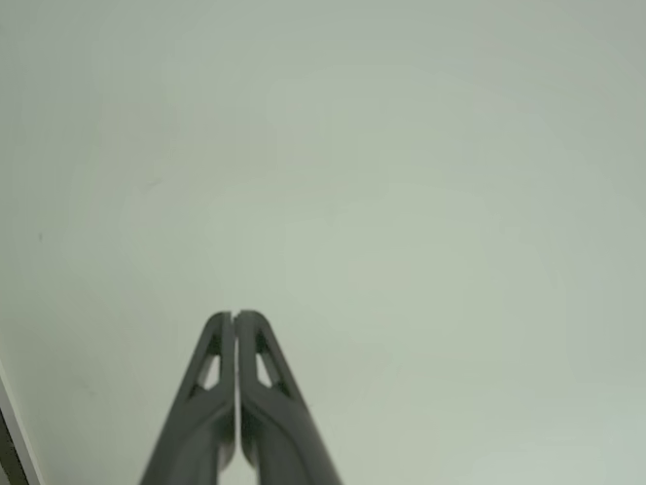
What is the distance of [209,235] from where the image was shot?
0.658m

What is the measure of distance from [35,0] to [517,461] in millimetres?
1051

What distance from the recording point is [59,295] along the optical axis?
0.661 meters

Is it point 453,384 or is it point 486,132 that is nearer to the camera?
point 486,132

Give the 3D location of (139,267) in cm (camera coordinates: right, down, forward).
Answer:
(-26.7, 3.5, 66.2)

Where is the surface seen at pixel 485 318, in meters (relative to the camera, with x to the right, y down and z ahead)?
(0.245, 0.119, 0.775)

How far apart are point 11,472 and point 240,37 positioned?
880mm

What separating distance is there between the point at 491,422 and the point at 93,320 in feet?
2.299

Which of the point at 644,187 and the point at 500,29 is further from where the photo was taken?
the point at 644,187

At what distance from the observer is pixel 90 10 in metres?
0.527

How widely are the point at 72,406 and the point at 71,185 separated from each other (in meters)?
0.410

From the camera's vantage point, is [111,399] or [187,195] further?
[111,399]

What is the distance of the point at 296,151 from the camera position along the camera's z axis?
630mm

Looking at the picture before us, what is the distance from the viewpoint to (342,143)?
63.5 cm

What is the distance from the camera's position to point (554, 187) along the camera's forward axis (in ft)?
2.287

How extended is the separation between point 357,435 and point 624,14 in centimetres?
70.0

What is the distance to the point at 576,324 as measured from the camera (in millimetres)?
797

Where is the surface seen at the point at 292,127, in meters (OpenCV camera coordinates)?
(-0.040, -0.145, 0.617)

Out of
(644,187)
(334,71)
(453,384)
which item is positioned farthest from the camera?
(453,384)

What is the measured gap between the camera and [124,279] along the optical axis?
2.184 ft

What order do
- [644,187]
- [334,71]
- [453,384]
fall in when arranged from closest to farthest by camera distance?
[334,71] < [644,187] < [453,384]

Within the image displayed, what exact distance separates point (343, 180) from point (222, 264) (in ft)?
0.673

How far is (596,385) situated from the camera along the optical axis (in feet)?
2.796
